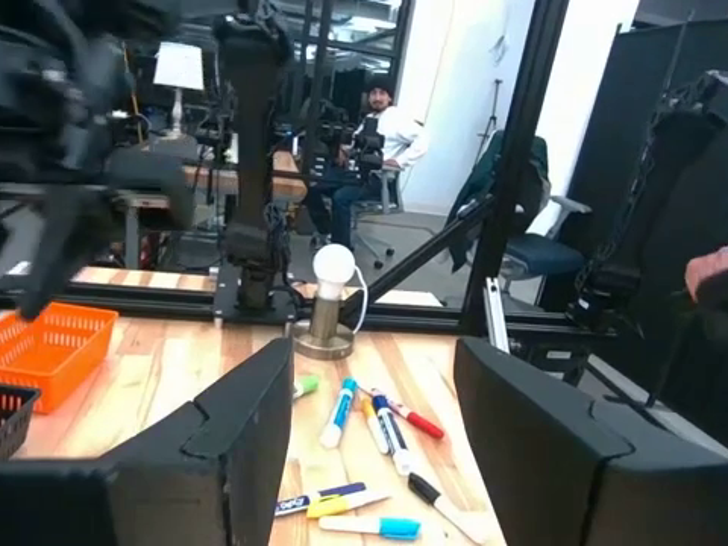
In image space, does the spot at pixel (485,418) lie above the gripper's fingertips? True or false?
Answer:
False.
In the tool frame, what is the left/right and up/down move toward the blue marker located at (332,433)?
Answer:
Left by 0.012m; down by 0.275m.
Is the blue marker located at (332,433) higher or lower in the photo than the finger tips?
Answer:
Lower.
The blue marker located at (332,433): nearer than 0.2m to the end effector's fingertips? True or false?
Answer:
False.
